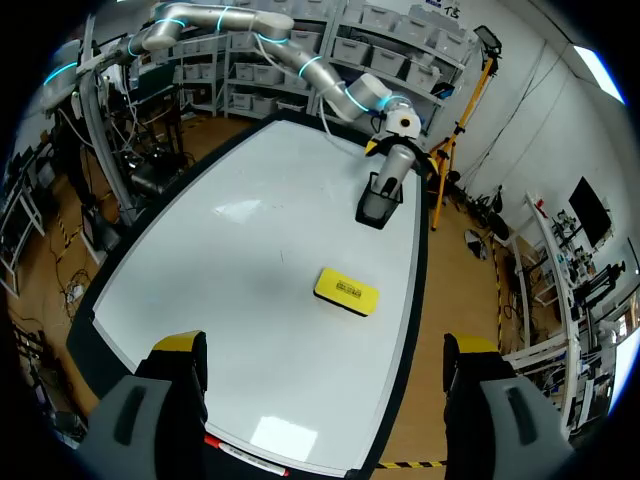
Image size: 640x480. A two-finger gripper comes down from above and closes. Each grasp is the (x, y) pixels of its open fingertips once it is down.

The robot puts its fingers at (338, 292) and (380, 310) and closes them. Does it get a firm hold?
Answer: No

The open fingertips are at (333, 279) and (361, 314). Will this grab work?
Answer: No

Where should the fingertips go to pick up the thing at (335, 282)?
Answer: [[355, 323], [363, 281]]

